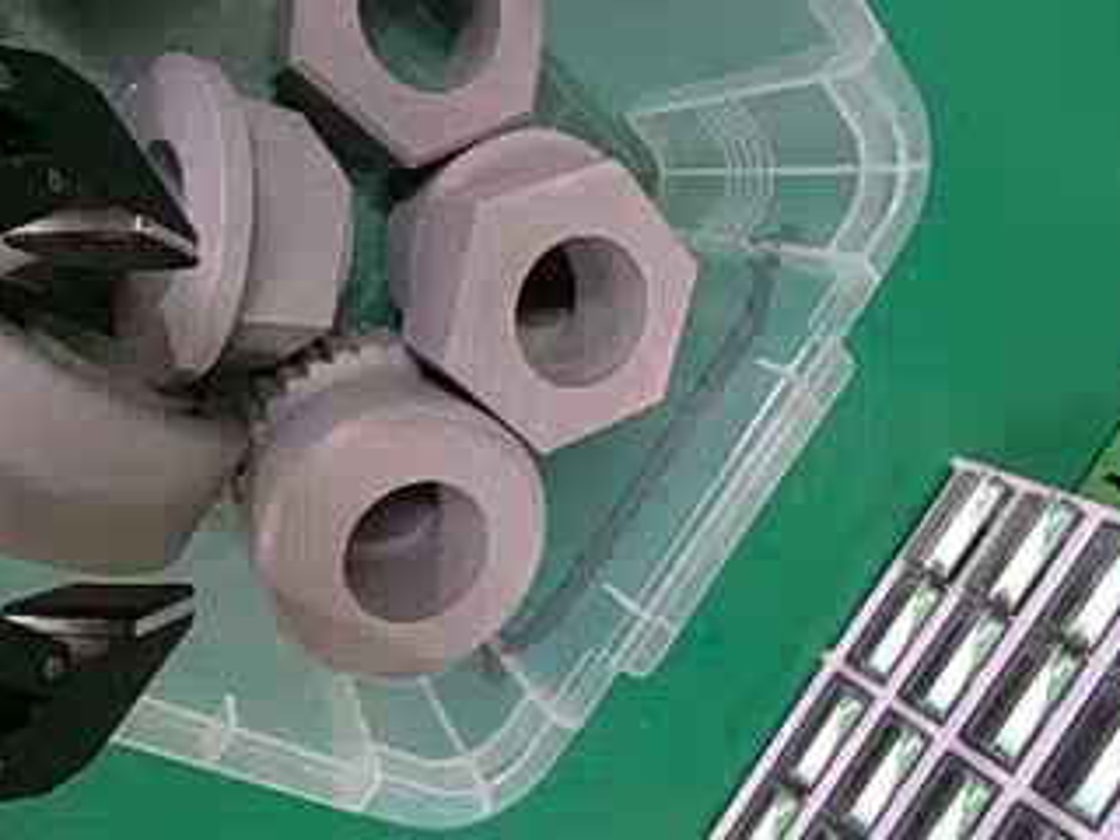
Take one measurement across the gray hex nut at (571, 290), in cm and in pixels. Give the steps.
Actual size ≈ 9.7 cm
Edges: (418, 356), (682, 243)
Size in the image = √((682 - 418)² + (356 - 243)²) = 287 px
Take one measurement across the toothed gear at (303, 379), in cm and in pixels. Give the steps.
Actual size ≈ 5.9 cm
Edges: (245, 402), (399, 343)
Size in the image = √((399 - 245)² + (402 - 343)²) = 165 px
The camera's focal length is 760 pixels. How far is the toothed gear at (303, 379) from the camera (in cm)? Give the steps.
Distance = focal length · actual size / size in the image = 760 · 5.9 / 165 = 27.2 cm
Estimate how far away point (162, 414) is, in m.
0.206
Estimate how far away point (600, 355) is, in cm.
27.3
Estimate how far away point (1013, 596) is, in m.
0.442
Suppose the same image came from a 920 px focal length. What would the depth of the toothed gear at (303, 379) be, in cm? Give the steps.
Distance = focal length · actual size / size in the image = 920 · 5.9 / 165 = 32.9 cm
